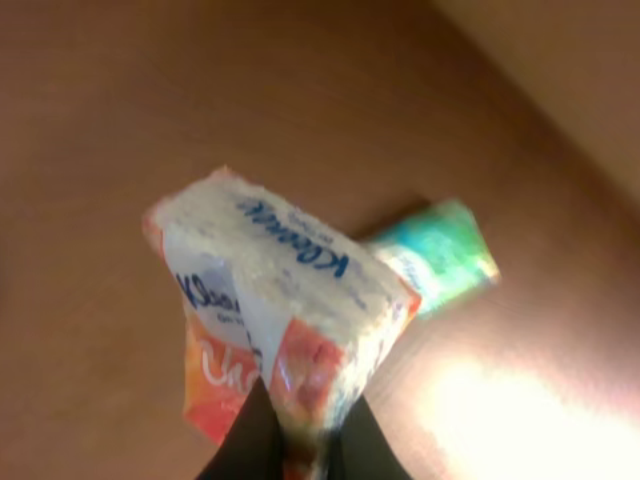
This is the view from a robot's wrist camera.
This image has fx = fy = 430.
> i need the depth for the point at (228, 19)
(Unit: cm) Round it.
about 31 cm
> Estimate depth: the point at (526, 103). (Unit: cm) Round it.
about 38 cm
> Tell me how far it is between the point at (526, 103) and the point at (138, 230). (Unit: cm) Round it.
about 34 cm
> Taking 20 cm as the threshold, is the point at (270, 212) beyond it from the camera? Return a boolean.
false
